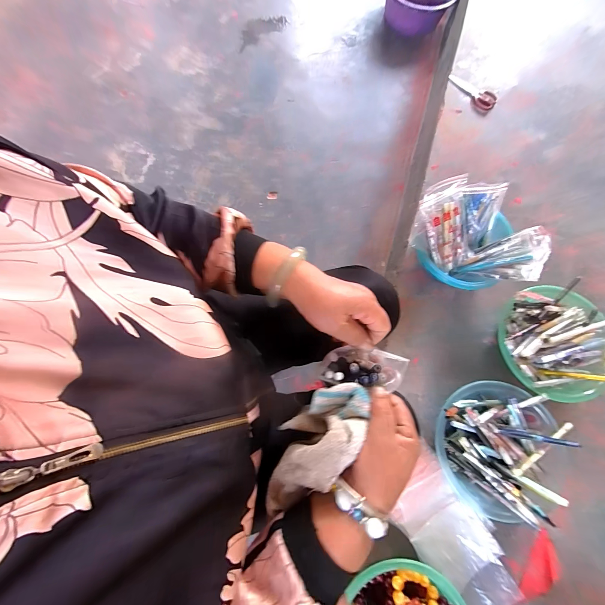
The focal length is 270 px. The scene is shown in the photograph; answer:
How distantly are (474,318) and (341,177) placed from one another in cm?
61.4

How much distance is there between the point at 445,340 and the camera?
632mm

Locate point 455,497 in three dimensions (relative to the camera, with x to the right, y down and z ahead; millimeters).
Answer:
(301, 383, 527)

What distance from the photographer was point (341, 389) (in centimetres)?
27.4

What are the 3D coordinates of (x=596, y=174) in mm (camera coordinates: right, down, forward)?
(832, -363, 759)

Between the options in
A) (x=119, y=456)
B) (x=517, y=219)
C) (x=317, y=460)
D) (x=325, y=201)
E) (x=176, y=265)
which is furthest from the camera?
(x=325, y=201)

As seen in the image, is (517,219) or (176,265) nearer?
(176,265)

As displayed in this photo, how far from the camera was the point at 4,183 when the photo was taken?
160 mm

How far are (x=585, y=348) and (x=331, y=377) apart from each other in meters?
0.614

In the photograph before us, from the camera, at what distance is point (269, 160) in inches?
36.46

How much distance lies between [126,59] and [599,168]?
5.710ft

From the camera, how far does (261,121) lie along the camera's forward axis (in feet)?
3.143

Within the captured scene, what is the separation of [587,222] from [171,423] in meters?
1.049

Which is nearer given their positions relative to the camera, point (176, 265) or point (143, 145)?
point (176, 265)

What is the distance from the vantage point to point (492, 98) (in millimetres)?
763

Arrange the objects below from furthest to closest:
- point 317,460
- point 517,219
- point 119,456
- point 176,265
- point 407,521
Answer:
point 517,219
point 407,521
point 317,460
point 176,265
point 119,456

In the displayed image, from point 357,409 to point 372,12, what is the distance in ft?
4.933

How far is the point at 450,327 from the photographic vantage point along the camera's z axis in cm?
64.2

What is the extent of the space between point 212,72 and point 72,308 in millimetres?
1275

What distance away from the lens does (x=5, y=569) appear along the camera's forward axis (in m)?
0.112

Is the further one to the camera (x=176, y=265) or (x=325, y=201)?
(x=325, y=201)

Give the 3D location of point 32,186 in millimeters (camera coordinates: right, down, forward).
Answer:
(-171, -74, 170)

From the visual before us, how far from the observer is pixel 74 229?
18.5 centimetres
